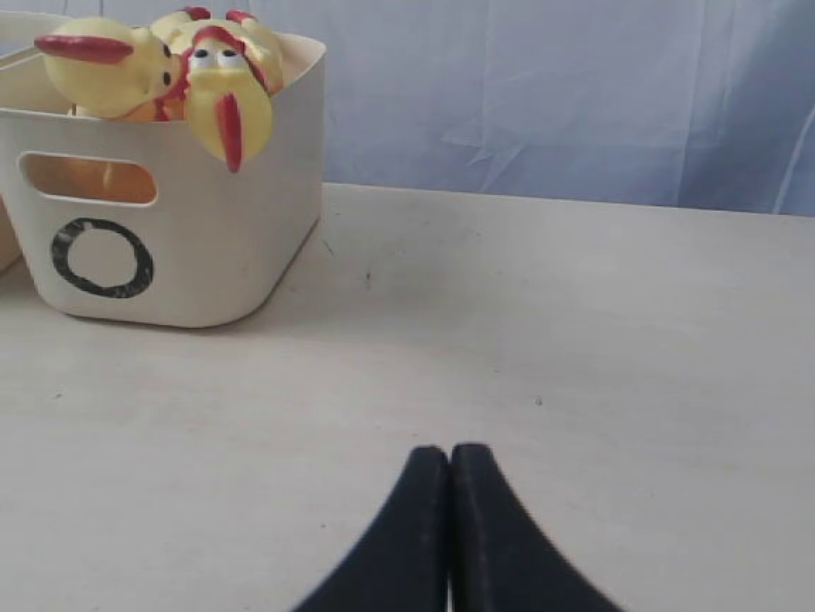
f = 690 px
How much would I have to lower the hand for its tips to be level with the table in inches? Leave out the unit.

7.2

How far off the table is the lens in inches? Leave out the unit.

10.8

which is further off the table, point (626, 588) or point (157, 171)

point (157, 171)

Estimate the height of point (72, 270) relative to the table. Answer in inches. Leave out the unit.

1.7

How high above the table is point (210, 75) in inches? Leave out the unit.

7.7

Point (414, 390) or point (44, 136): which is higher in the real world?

point (44, 136)

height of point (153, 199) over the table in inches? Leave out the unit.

4.0

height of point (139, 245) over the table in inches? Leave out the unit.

2.7

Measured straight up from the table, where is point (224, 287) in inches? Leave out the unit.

1.3

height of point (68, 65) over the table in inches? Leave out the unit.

7.8

